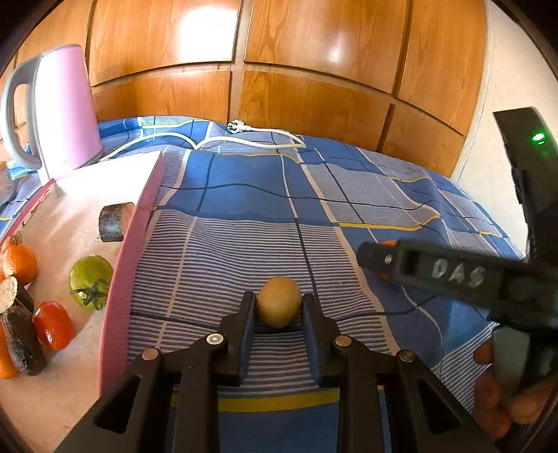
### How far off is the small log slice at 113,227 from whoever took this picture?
0.116 metres

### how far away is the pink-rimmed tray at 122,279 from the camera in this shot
0.095 metres

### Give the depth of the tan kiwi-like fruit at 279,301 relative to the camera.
0.108 metres

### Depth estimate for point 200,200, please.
0.205 metres

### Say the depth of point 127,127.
0.335 metres

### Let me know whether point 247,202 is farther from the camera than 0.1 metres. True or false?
True

